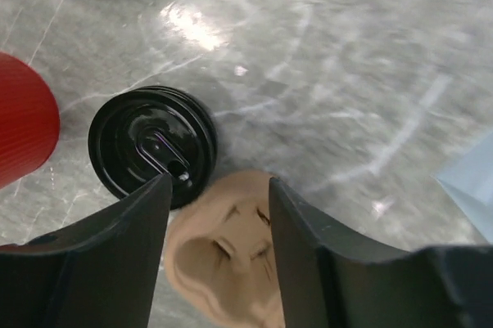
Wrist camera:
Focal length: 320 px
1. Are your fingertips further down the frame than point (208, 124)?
yes
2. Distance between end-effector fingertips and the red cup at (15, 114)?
6.0 inches
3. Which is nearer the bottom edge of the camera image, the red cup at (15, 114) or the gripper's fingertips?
the gripper's fingertips
